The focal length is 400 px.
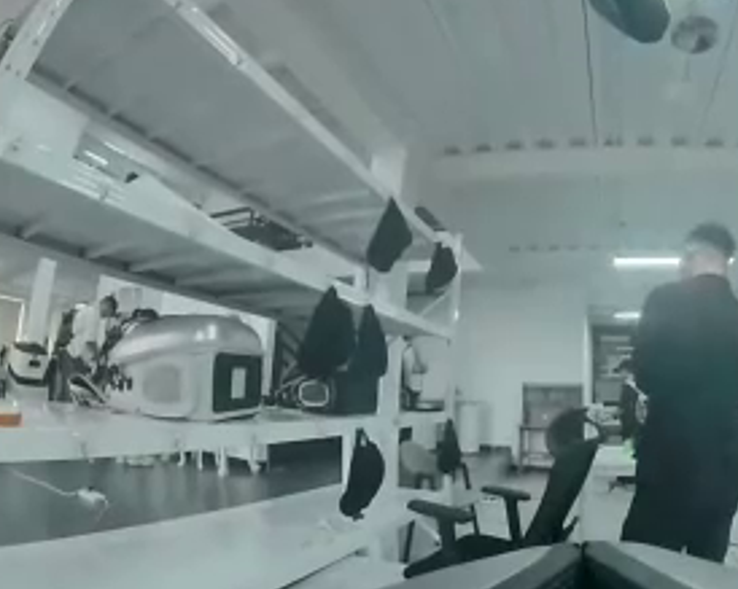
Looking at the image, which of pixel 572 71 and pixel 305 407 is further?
pixel 572 71

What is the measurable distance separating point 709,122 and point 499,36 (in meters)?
1.45

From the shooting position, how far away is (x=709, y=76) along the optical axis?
159.4 cm

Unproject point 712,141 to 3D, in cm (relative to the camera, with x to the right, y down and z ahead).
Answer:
(215.3, -117.4, 201.9)

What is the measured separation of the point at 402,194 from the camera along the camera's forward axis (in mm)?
2688

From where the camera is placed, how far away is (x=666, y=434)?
955 millimetres

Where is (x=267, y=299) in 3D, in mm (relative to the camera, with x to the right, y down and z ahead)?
(-375, 17, 1644)

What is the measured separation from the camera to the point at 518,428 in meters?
4.69

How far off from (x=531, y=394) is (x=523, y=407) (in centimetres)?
20.8

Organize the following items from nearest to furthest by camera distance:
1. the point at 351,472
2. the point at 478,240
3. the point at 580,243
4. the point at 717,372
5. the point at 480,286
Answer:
the point at 717,372
the point at 351,472
the point at 580,243
the point at 478,240
the point at 480,286

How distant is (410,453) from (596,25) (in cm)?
267.8

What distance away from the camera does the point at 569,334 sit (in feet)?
14.93

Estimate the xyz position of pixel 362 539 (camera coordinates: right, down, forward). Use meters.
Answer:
(-0.079, 0.802, 1.285)

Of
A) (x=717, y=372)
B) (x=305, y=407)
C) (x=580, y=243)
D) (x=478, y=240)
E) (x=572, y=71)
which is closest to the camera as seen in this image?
(x=717, y=372)

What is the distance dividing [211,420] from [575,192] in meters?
3.19

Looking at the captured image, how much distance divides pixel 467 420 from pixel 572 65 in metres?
4.34

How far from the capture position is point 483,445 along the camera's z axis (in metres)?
4.95

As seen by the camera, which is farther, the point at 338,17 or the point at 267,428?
the point at 338,17

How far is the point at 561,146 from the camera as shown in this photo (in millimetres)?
2663

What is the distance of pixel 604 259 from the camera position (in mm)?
4340

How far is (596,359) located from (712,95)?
3508 mm

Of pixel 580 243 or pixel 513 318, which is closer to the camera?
pixel 580 243

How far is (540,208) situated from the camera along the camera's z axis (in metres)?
3.57
